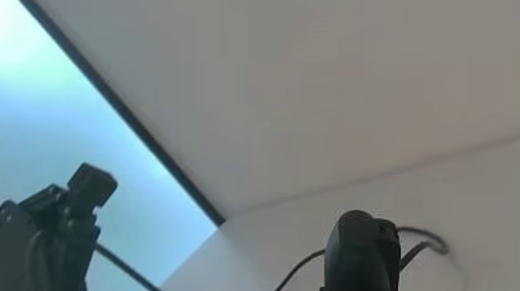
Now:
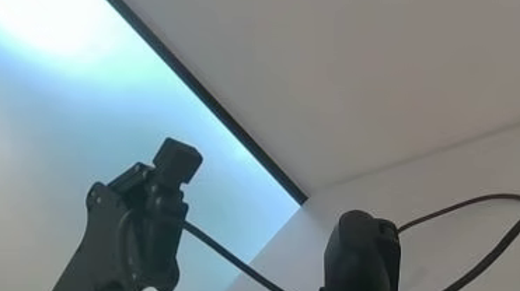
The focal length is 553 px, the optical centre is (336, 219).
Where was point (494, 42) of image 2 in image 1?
[402, 86]
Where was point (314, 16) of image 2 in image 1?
[237, 46]
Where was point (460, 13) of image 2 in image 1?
[372, 57]
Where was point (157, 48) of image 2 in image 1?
[76, 62]
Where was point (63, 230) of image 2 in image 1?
out of view
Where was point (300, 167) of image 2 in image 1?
[218, 189]
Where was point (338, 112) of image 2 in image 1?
[257, 139]
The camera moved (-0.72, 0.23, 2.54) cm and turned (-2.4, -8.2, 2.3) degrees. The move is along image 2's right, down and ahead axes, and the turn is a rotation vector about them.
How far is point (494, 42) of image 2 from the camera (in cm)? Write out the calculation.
In image 1: (402, 86)
Lens distortion: small
Corrected for the turn = (402, 86) rotated by (2.4, 8.2, -2.3) degrees = (479, 53)
Parallax in x = 479 − 494 = -15 px
Pixels from centre = 479 − 336 = 143 px
Depth = (focal length × move right − pixels from centre × move ahead) / parallax = (553 × (-0.72) − 143 × 2.54) / (-15) = (-398.16 − 363.22) / (-15) = -761.38 / (-15) = 50.8 cm
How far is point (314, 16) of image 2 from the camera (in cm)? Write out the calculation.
In image 1: (237, 46)
Lens distortion: small
Corrected for the turn = (237, 46) rotated by (2.4, 8.2, -2.3) degrees = (309, 26)
Parallax in y = 26 − 16 = 10 px
Pixels from centre = 26 − 219 = -193 px
Depth = (focal length × move down − pixels from centre × move ahead) / parallax = (553 × 0.23 − (-193) × 2.54) / 10 = (127.19 − (-490.22)) / 10 = 617.41 / 10 = 61.7 cm
